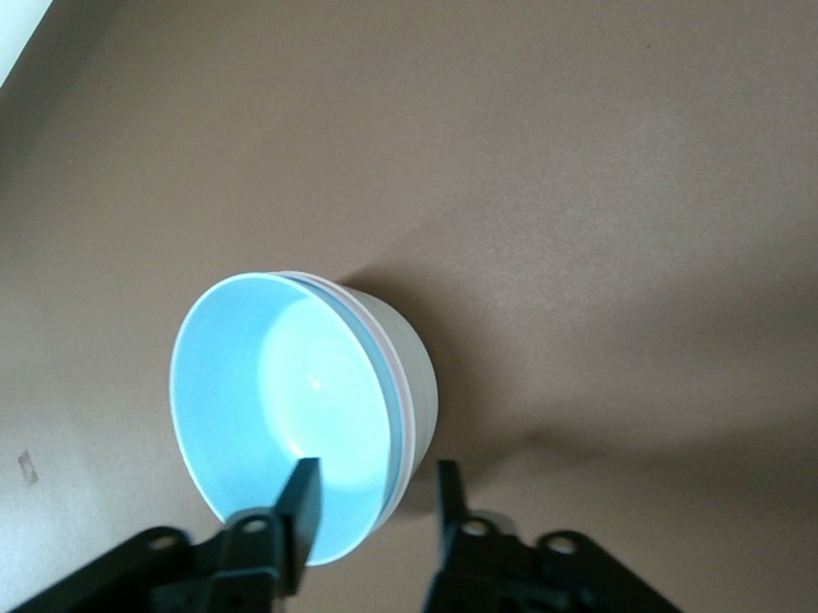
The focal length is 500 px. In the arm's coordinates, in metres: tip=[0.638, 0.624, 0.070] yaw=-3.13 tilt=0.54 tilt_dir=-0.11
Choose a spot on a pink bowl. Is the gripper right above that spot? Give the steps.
Pink bowl: at (407, 408)
Going straight down, the gripper lands at: (472, 426)
Offset right in the image ≈ -0.009 m
Offset up in the image ≈ 0.019 m
Image right, in the arm's axes = (cos(yaw), sin(yaw)) = (cos(-3.13), sin(-3.13)) = (-1.000, -0.012)
Image up, in the arm's axes = (-sin(yaw), cos(yaw)) = (0.012, -1.000)
Move = offset right × image right + offset up × image up = -0.009 × (-1.000, -0.012) + 0.019 × (0.012, -1.000) = (0.009, -0.019) m
New position = tip + move = (0.638, 0.624) + (0.009, -0.019) = (0.647, 0.605) m
Length of the move = √(0.009² + (-0.019)²) = 0.021 m
Lined up (within 0.02 m)? 0.021 ≥ 0.02, so no
